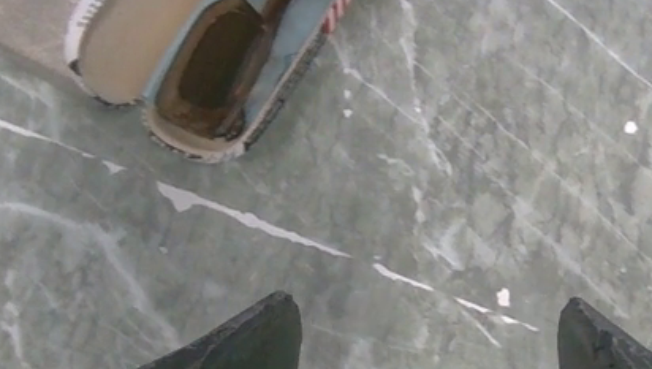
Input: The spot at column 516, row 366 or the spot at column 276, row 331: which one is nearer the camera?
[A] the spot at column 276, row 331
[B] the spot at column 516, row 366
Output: A
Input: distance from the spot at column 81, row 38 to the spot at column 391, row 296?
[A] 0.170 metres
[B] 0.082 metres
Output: A
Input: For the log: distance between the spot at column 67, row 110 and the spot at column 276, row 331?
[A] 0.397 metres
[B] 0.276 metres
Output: B
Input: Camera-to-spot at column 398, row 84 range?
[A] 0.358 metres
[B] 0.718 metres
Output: A
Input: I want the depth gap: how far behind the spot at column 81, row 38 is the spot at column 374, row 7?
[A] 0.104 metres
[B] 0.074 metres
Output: B
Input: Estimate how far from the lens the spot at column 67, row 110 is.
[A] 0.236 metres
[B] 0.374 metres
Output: B
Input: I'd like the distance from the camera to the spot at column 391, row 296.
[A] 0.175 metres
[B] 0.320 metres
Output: B
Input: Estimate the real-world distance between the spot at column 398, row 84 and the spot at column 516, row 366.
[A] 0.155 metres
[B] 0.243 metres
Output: A
